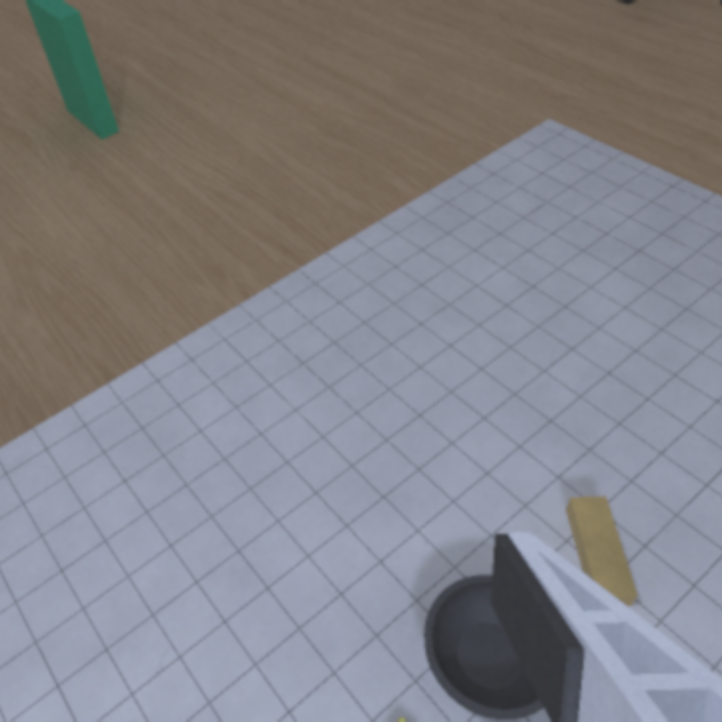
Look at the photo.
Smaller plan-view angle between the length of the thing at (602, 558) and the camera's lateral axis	87 degrees
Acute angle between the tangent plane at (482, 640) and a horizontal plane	0 degrees
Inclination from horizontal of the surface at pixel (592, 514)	0 degrees
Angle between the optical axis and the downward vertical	40 degrees
